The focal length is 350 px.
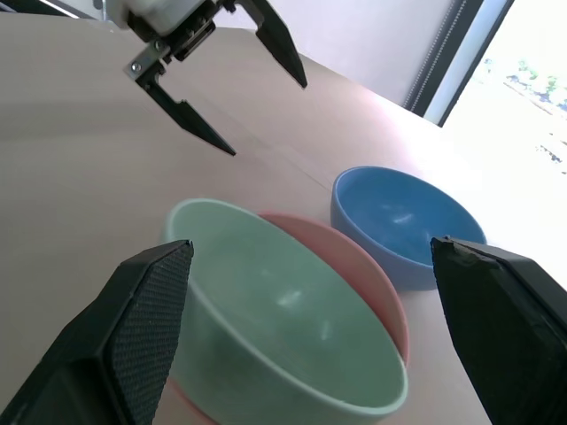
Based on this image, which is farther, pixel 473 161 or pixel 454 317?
pixel 473 161

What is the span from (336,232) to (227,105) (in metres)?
0.321

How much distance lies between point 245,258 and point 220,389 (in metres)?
0.111

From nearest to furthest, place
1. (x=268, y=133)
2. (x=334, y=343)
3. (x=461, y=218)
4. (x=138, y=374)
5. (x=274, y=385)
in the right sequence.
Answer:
(x=138, y=374) → (x=274, y=385) → (x=334, y=343) → (x=461, y=218) → (x=268, y=133)

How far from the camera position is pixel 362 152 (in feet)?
1.659

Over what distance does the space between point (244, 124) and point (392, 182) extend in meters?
0.215

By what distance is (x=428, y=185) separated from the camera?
13.44 inches

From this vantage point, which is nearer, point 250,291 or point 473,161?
point 250,291

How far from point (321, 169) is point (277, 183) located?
7.8 centimetres

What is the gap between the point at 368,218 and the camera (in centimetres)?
34.8

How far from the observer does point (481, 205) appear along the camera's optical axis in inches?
19.19

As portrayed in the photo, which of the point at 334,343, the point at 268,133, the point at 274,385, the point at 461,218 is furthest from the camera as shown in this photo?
the point at 268,133

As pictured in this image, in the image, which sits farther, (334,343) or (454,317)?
(334,343)

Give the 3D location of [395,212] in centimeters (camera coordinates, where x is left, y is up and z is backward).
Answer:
(-11.9, 0.1, -35.4)

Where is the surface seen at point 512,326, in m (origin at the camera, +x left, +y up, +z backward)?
(-0.045, -0.022, -0.066)

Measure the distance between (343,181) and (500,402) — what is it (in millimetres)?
255

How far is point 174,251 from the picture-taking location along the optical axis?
0.089 m

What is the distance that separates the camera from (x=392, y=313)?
21.5cm

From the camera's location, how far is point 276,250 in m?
0.231

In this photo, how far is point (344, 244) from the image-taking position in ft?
0.783

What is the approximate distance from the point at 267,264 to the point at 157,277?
0.158 metres

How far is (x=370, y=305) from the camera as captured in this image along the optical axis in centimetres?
22.2

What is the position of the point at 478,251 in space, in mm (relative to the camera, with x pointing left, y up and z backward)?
(-45, -9, -78)
